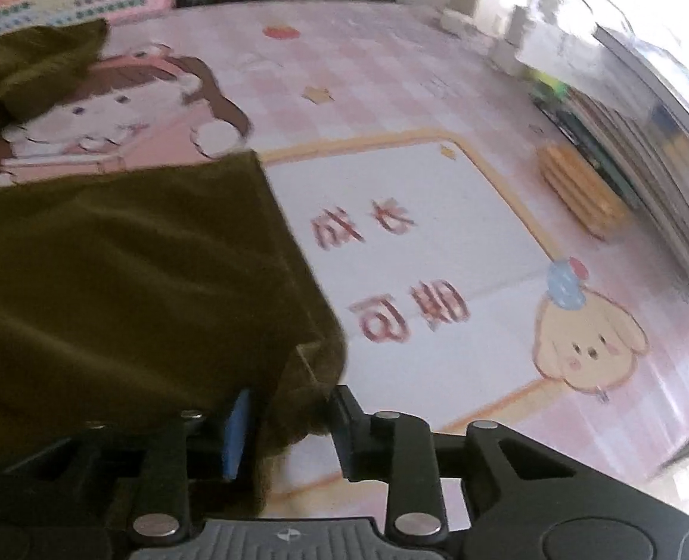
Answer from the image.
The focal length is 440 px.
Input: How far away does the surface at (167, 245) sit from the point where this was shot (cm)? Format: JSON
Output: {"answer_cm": 17.9}
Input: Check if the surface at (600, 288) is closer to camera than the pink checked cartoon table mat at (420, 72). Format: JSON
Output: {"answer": true}
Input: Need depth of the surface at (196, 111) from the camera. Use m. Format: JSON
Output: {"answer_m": 0.299}
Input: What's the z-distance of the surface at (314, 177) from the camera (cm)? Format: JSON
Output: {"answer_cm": 27.3}
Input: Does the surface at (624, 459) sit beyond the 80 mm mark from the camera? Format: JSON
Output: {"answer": true}
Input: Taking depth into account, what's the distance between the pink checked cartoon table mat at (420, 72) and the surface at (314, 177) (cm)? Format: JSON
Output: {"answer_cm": 20.5}
